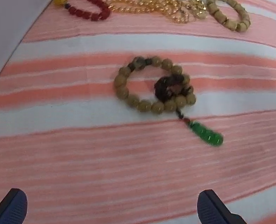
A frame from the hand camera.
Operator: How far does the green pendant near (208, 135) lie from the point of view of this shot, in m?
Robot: Around 0.196m
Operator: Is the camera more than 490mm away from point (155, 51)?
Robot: No
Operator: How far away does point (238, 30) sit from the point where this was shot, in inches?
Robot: Around 11.3in
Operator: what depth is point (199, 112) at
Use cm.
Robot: Around 20.8cm
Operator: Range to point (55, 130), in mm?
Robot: Around 173mm
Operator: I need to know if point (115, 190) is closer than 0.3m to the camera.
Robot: Yes
